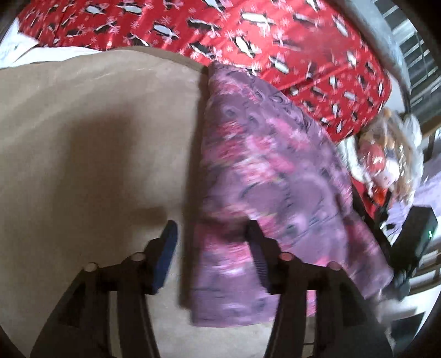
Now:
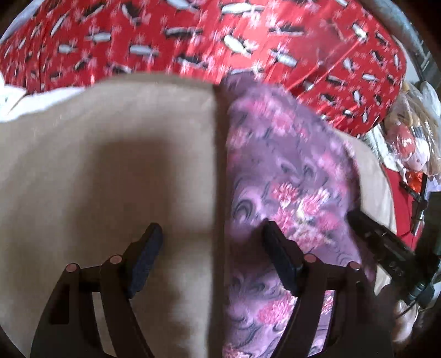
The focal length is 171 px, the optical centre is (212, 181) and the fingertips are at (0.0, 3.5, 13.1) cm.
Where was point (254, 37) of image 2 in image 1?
[260, 44]
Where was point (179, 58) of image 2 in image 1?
[192, 46]
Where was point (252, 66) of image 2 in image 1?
[251, 66]
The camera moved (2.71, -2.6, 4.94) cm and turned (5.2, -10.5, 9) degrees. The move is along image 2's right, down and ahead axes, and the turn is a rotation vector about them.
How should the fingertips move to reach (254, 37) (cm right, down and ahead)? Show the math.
Match in image 1: (260, 44)
Lens distortion: too large to triangulate
Depth ~ 18.1 cm
Right of the camera ~ 6.3 cm
Down from the camera ~ -21.5 cm
From the fingertips = (right, down, depth) - fingertips = (6.3, -21.5, 18.1) - (0.0, 3.5, 13.1) = (6.3, -25.0, 5.0) cm
Between the fingers? no
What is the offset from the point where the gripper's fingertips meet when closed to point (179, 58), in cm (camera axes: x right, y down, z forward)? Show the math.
Match in image 1: (192, 46)
Lens distortion: too large to triangulate
Depth ~ 21.7 cm
Right of the camera ~ -5.3 cm
Down from the camera ~ -19.5 cm
From the fingertips = (right, down, depth) - fingertips = (-5.3, -19.5, 21.7) - (0.0, 3.5, 13.1) = (-5.3, -23.0, 8.6) cm
Between the fingers? no
